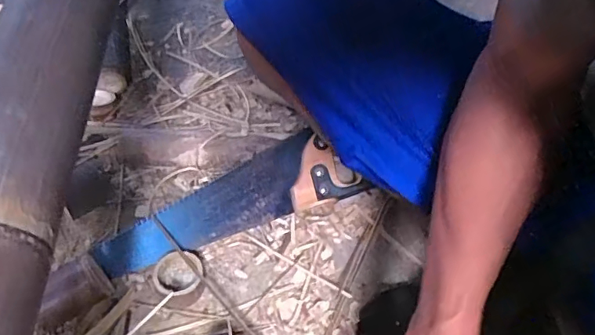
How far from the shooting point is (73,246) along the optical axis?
67.8 centimetres

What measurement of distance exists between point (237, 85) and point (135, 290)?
38.6cm

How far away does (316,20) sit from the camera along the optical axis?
46.4cm

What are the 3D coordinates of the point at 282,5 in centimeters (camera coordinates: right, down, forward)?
(-1.4, -14.5, 45.5)

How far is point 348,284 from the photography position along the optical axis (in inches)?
25.48

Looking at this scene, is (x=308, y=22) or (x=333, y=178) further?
(x=333, y=178)

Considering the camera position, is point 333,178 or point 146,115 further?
point 146,115

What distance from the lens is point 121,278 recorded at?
0.646m

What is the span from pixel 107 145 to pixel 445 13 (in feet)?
1.751

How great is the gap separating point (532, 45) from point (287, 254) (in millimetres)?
415

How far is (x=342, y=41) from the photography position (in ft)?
1.548

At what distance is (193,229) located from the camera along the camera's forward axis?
68.0 centimetres

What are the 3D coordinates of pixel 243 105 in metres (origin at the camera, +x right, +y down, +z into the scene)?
(-0.090, -0.103, 0.842)

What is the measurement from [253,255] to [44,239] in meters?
0.399

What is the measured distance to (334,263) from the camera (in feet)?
2.181

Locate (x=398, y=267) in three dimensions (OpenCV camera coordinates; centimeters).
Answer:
(13.2, 13.1, 67.0)

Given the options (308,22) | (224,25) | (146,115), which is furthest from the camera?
(224,25)

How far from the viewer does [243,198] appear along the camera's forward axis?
704 mm

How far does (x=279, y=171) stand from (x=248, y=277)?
152 millimetres

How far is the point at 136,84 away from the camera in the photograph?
2.901ft

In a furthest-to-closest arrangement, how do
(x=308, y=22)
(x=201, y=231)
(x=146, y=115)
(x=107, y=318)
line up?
(x=146, y=115)
(x=201, y=231)
(x=107, y=318)
(x=308, y=22)

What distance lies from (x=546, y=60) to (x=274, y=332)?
0.426m
